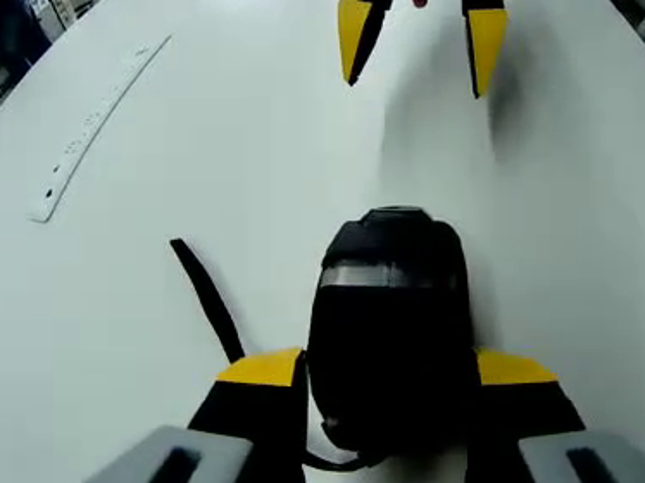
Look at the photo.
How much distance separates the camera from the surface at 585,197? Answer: 17.0 cm
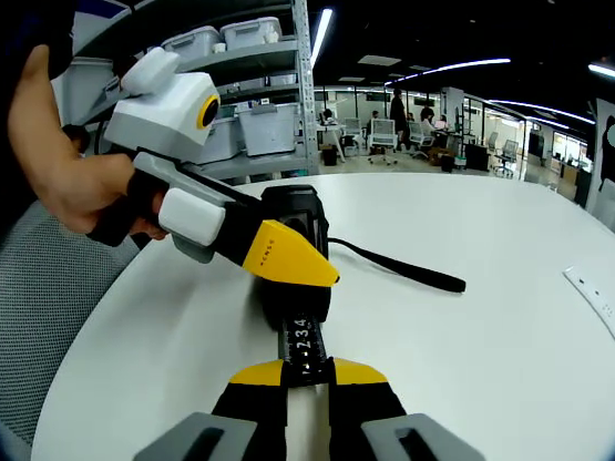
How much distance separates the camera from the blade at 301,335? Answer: 12.4 cm
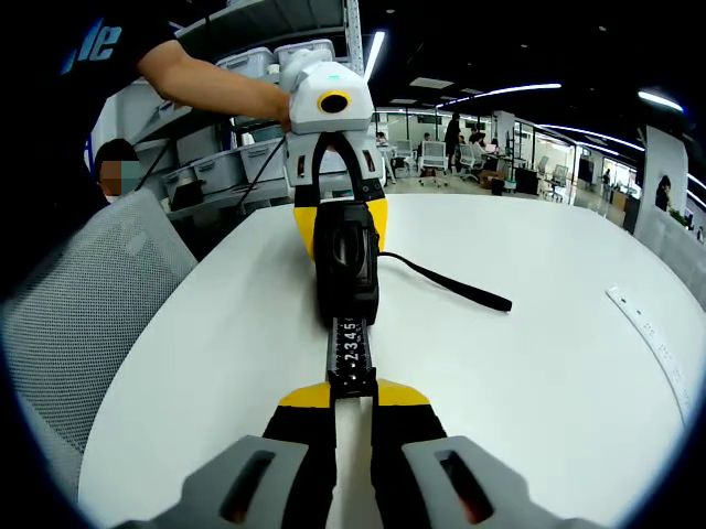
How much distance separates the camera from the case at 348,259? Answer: 15.2 cm
